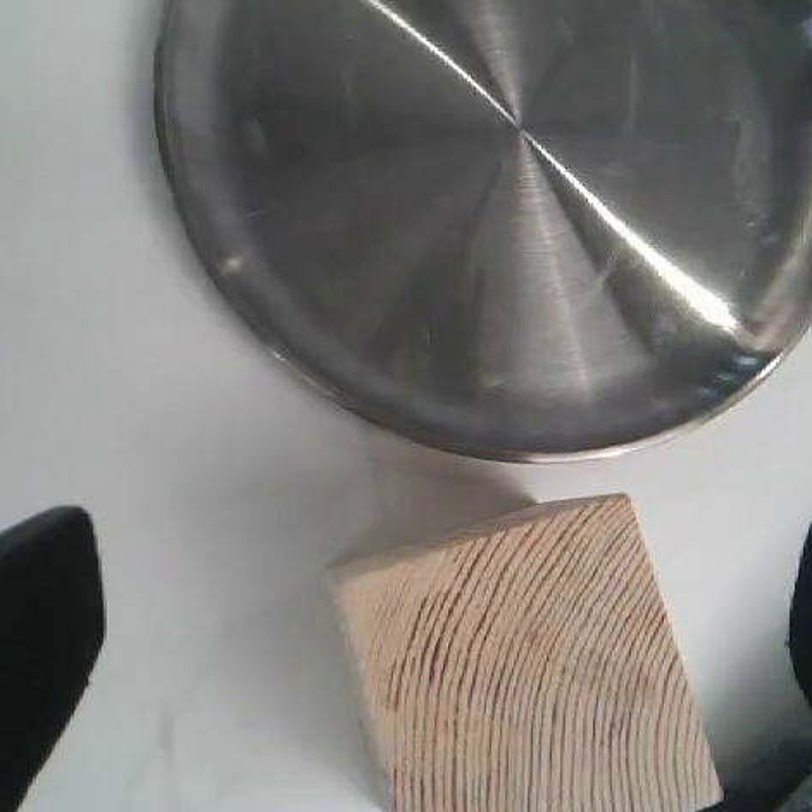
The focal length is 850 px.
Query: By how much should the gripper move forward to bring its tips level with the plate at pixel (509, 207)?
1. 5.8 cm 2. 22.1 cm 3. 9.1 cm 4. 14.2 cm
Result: 2
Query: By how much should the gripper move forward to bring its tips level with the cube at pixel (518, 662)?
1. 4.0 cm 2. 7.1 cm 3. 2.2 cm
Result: 2
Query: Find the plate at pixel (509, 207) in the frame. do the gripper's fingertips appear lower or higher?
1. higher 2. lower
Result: 2
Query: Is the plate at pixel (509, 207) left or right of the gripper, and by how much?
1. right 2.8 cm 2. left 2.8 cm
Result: 1
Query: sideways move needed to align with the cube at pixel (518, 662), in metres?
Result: right 0.019 m
